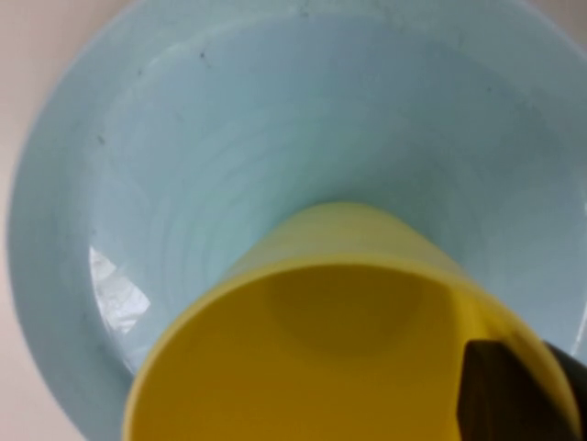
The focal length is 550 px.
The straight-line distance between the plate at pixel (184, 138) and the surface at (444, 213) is 88 mm.
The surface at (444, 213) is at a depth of 181 mm.
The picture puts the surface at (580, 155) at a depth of 169 mm.
